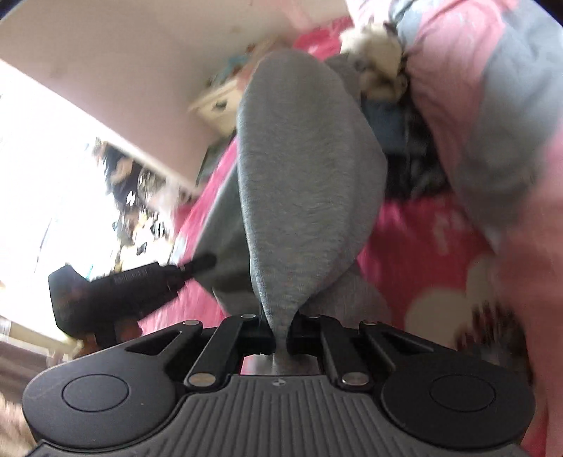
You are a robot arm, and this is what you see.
**Question:** What's the distance to the point at (410, 194) from the camera position (cm)? Return JSON.
**Answer:** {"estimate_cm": 31.0}

**Question:** Measure the point at (237, 84) to the point at (410, 194), straight line. [cm] Return JSON.
**Answer:** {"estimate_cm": 96.3}

**Question:** How far apart, point to point, are the point at (153, 142) and the point at (390, 283) (cm)? Return JSON.
**Answer:** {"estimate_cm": 154.7}

**Question:** Determine the distance from the point at (397, 260) to the point at (211, 166). [cm] Return JSON.
**Answer:** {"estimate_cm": 123.7}

**Question:** What's the camera's distance to the point at (390, 283) (cm)? Return JSON.
**Answer:** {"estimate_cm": 29.2}

